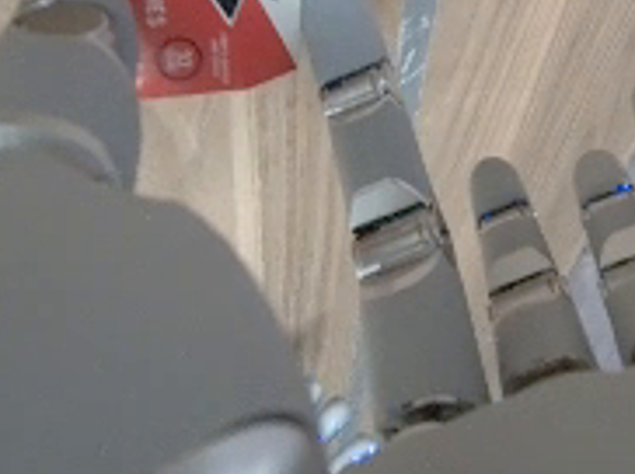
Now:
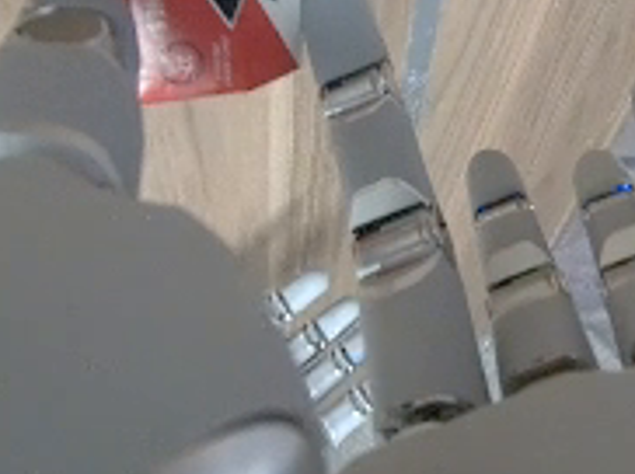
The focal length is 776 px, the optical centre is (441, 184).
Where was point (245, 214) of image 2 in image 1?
hidden
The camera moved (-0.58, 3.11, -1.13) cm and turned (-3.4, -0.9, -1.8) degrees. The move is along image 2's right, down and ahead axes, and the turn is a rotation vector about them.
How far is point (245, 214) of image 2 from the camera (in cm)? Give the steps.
In image 1: hidden, so can't triangulate
Estimated depth ≈ 40.0 cm
